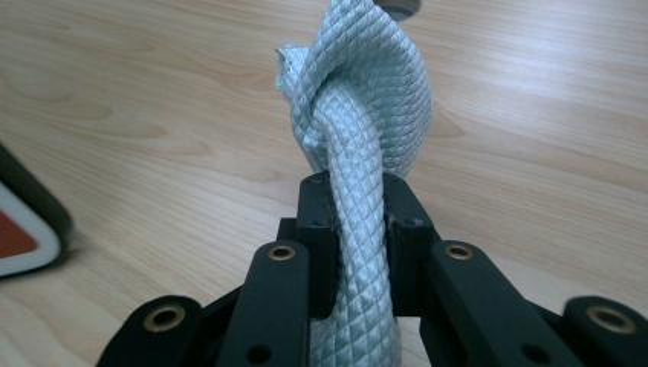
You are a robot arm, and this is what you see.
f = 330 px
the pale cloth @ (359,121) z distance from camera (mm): 89
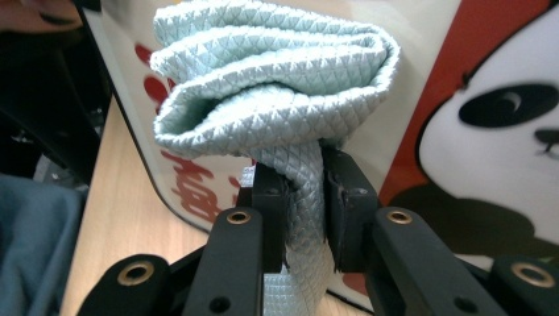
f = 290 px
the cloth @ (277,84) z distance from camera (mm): 73
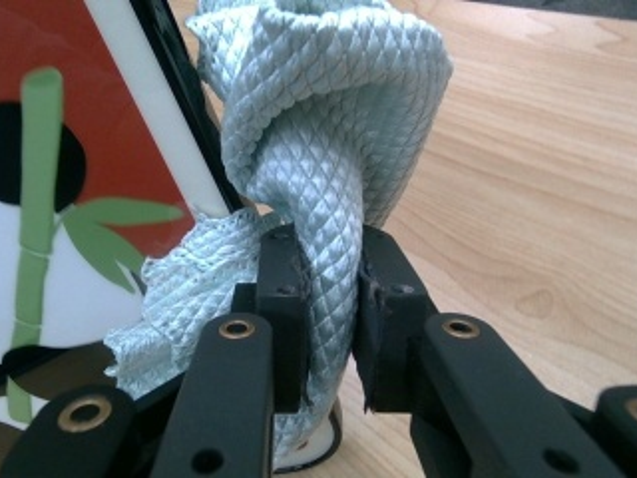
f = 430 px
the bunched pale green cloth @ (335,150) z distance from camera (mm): 86
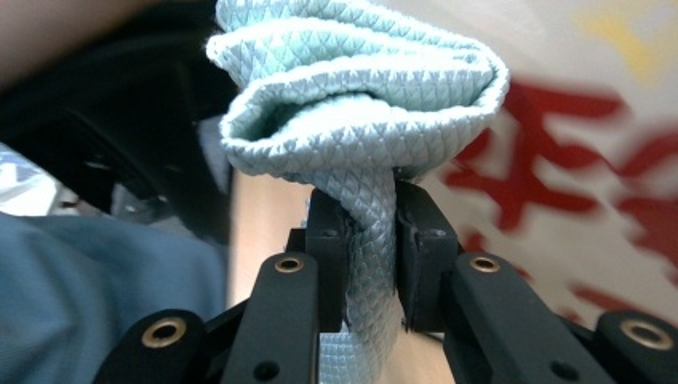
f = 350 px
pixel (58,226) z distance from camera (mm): 284
